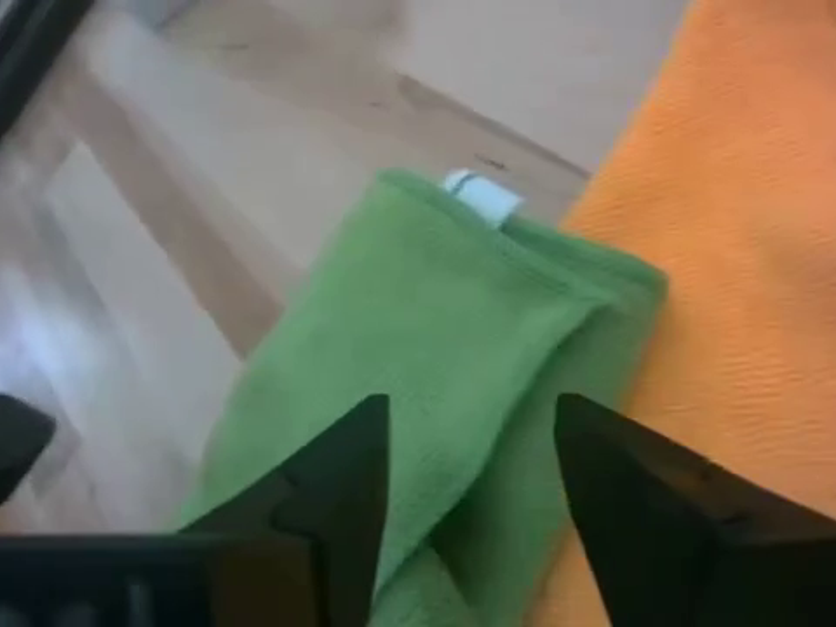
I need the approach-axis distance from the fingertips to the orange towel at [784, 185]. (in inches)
1.6 in
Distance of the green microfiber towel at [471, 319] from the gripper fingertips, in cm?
3.2 cm
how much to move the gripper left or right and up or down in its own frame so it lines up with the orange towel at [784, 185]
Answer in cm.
Right by 7.6 cm; up by 3.8 cm
